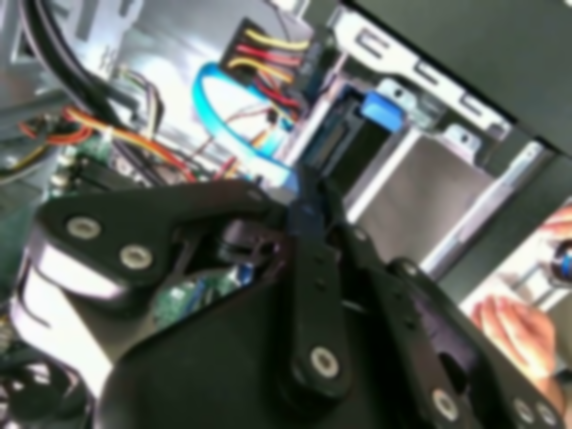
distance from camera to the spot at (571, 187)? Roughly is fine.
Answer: It's 14 cm away.
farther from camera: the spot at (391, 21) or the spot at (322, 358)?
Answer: The spot at (391, 21) lies farther out.
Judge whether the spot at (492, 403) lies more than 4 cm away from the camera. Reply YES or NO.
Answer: YES
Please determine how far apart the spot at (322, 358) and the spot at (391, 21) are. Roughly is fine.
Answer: It comes to 11 cm.
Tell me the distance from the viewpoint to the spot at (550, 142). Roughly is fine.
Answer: Around 13 cm.
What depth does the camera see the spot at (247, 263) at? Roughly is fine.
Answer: That's 11 cm.
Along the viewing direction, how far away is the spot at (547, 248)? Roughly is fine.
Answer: Maybe 35 cm.
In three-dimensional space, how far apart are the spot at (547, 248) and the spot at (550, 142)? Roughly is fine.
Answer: Just about 28 cm.
